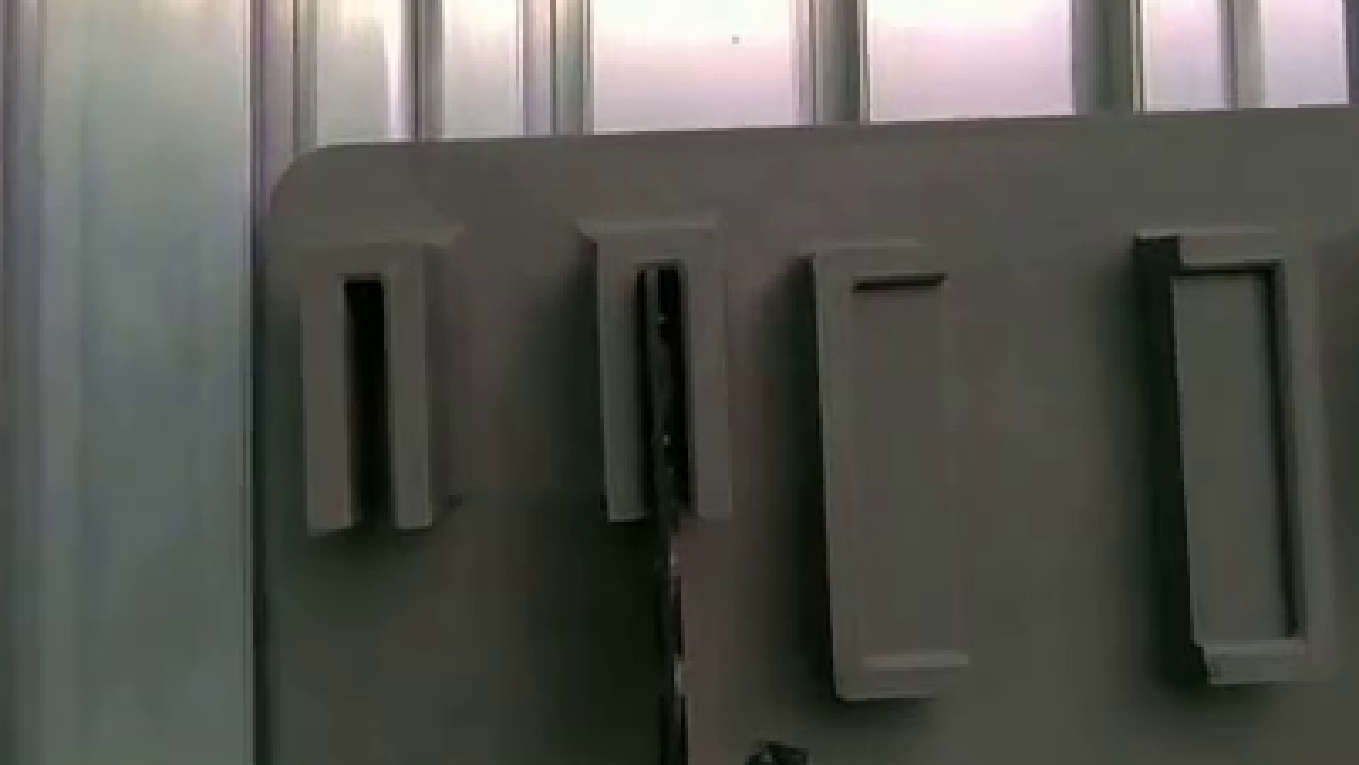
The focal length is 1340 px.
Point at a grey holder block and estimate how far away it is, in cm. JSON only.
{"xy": [1229, 298], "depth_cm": 17.5}
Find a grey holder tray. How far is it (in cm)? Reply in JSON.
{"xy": [1154, 527], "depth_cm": 18.2}
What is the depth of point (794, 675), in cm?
18.3
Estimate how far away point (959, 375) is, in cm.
18.3
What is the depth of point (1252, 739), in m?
0.182
